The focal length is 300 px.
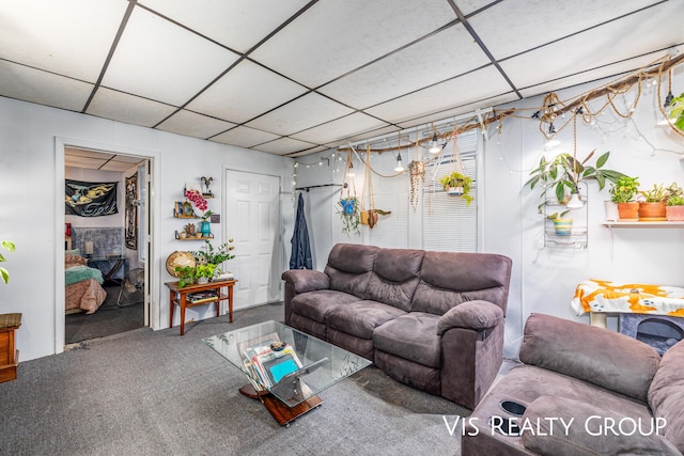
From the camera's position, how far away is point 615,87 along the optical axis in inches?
90.9

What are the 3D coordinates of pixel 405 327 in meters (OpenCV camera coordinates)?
(0.53, 0.83, 2.50)

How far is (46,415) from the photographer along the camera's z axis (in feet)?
6.67

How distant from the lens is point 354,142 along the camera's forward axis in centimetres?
420

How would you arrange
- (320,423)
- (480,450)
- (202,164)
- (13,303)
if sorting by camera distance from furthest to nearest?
(202,164), (13,303), (320,423), (480,450)

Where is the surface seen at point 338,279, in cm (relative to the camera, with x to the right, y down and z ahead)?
(-5, 64, 376)

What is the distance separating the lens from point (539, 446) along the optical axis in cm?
103

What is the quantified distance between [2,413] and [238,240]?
9.17 ft

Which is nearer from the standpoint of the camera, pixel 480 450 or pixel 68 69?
pixel 480 450

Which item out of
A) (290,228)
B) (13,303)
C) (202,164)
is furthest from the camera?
(290,228)

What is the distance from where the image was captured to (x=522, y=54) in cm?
203

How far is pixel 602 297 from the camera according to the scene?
215 centimetres

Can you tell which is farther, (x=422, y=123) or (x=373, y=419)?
(x=422, y=123)

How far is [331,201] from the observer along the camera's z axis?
15.0 ft

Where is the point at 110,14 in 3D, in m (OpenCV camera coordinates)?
(-1.26, -1.16, 1.64)

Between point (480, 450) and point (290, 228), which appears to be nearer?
point (480, 450)

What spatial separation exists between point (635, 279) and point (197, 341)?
406 cm

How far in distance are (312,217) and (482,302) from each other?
10.1 feet

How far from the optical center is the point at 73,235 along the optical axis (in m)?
5.84

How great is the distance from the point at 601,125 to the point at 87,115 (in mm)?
4865

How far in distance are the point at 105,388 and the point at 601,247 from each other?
13.5 ft

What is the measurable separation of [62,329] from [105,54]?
271 centimetres

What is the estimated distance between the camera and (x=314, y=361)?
2.17m
